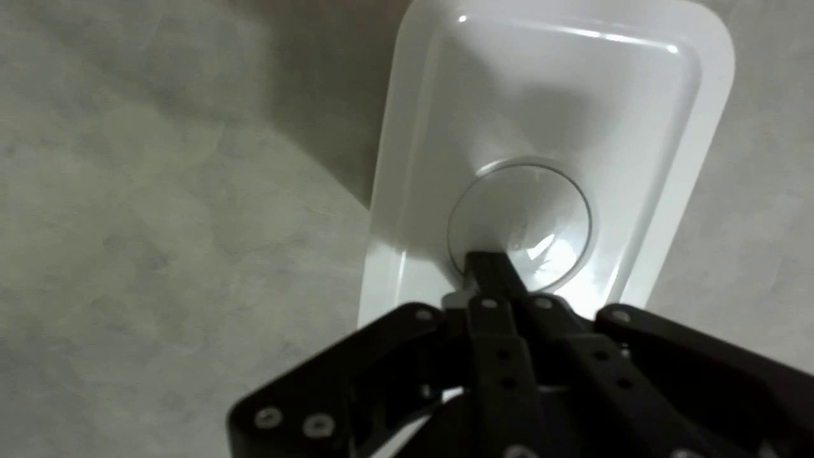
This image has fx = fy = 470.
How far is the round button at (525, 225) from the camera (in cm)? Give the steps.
True size ≈ 5.0 cm
Edges: (456, 205), (587, 243)
Apparent size = √((587 - 456)² + (243 - 205)²) = 136 px
Depth = focal length × true size / apparent size = 470 × 5.0 / 136 = 17.3 cm
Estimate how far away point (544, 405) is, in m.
0.090
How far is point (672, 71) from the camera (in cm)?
14.4
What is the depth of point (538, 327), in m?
0.117
